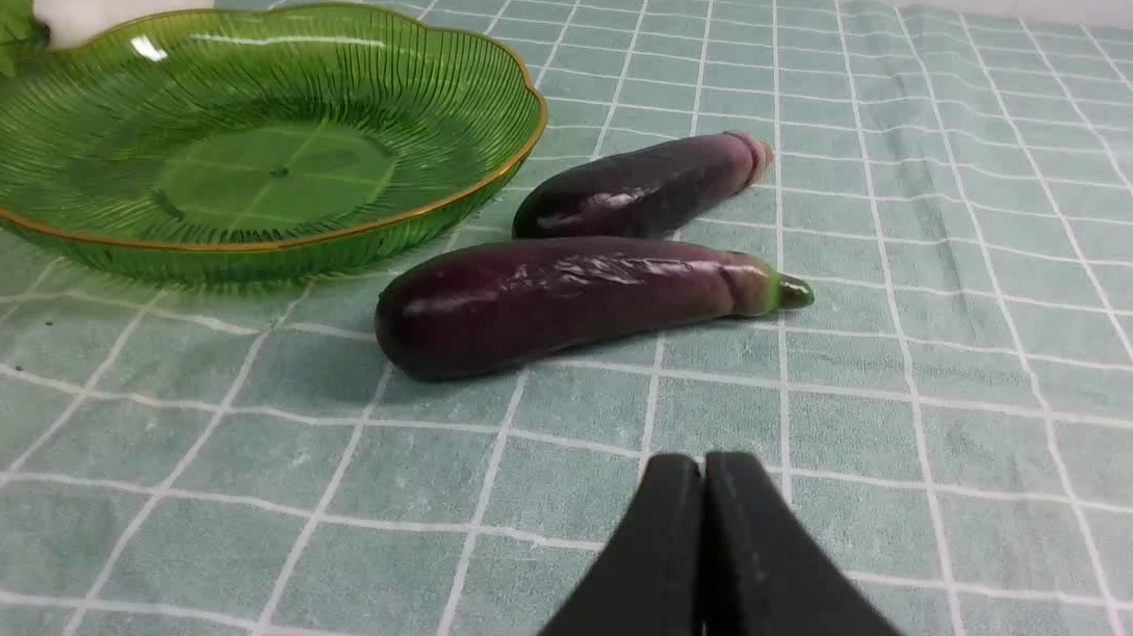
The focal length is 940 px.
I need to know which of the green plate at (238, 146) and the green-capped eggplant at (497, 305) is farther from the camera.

The green plate.

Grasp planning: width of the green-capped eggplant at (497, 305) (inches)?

1.5in.

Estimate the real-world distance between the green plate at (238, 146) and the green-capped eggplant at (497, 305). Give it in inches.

8.7in.

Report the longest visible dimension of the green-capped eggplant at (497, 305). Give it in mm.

142mm.

